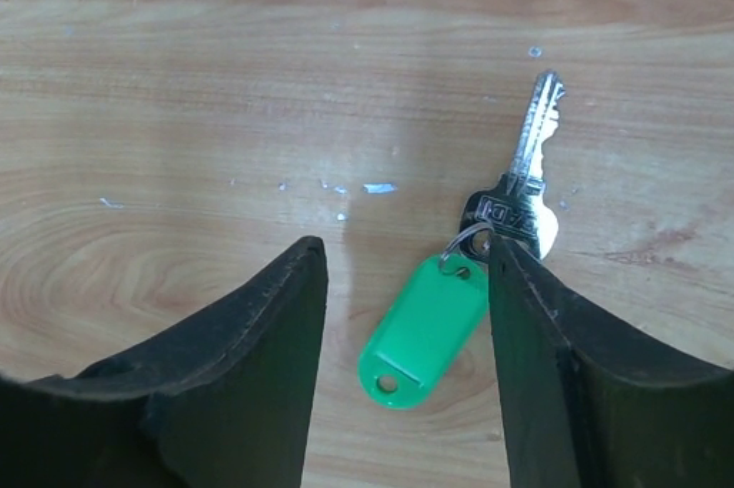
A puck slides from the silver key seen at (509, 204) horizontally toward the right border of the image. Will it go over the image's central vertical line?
No.
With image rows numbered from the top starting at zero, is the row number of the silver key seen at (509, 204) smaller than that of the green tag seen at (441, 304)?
Yes.
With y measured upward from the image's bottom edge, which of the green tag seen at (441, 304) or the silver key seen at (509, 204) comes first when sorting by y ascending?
The green tag.
